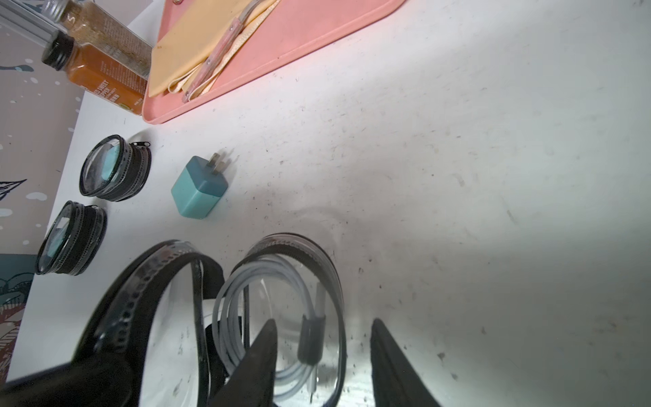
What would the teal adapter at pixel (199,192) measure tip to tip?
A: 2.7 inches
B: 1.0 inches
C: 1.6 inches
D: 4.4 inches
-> A
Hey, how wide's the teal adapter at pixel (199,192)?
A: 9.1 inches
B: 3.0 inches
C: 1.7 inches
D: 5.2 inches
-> C
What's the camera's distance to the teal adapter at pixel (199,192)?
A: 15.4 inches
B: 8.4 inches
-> B
